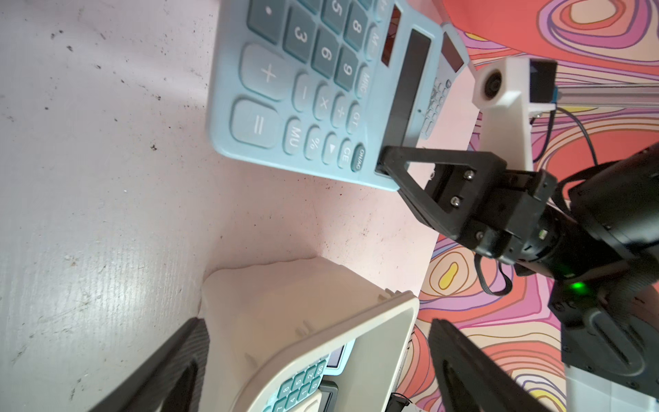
The remaining forward travel before the fingers are even with the box at 285,303 is 0.078 meters.
In the gripper's forward direction, the gap from the tips to the calculator at 303,89 measures 0.067 meters.
To point right at the calculator at 303,89, the image-frame shift for the gripper is up.
